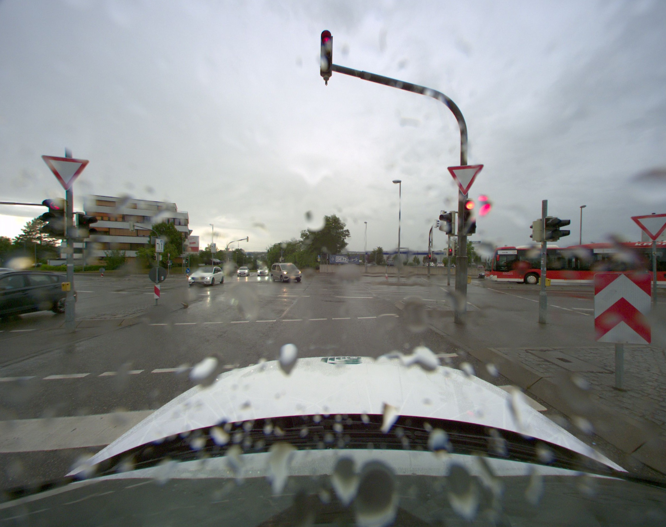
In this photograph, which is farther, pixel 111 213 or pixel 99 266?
pixel 111 213

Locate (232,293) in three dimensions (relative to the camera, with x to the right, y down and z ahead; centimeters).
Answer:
(-589, 175, 1401)

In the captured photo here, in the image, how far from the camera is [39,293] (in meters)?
7.95

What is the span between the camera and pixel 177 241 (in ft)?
179

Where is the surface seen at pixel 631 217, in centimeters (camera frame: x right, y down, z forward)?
(852, -128, 723)

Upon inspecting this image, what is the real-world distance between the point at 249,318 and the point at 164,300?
4094 mm

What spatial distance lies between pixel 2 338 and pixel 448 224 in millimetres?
10689

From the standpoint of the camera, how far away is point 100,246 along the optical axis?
54478mm

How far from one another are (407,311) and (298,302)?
4562 millimetres

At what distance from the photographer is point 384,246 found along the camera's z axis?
66.3ft

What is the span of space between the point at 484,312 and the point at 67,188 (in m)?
11.3

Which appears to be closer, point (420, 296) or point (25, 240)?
point (420, 296)

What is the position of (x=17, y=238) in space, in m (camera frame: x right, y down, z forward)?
(-96.38, -6.94, 75.01)

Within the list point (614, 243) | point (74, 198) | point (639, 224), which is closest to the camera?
point (74, 198)

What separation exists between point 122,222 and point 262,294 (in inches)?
2464

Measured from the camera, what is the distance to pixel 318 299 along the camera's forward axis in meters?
10.8

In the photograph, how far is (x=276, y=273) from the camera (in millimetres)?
23756

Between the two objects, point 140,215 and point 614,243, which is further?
point 140,215

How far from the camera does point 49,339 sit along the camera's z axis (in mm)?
5373

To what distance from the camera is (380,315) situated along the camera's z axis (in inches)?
285

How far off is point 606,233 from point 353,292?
31.9 feet

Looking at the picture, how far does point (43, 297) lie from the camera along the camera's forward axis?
26.5 ft

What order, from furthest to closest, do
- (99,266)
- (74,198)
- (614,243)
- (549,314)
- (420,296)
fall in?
(99,266) → (614,243) → (420,296) → (74,198) → (549,314)
